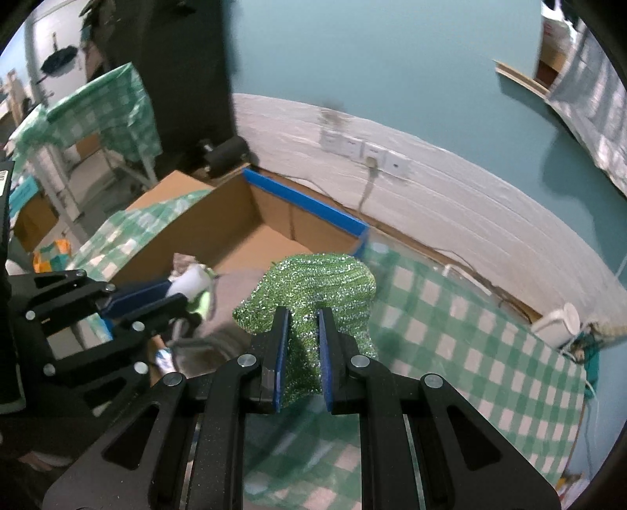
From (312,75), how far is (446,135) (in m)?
0.474

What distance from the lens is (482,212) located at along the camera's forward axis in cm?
60.8

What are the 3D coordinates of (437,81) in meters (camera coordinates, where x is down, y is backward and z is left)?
(-0.458, -0.447, -0.358)

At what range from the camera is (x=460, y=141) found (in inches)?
20.59

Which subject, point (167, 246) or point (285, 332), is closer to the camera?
point (285, 332)

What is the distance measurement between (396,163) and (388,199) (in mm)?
153

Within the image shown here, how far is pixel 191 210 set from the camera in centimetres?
31.9

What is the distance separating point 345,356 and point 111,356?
0.110 metres

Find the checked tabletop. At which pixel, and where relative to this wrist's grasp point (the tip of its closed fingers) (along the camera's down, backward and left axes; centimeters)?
(470, 345), offset (10.6, -16.3, -25.9)

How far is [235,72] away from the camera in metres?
0.807

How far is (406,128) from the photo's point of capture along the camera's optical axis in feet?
2.001

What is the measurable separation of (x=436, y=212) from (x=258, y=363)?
82.4cm

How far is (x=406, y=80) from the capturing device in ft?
1.643

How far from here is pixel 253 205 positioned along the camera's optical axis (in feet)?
1.371

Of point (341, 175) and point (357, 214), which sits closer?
point (341, 175)

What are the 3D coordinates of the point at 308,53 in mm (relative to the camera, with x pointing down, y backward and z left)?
(-662, -595, -16)

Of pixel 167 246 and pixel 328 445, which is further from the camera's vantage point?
pixel 167 246

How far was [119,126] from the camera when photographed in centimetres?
54.3
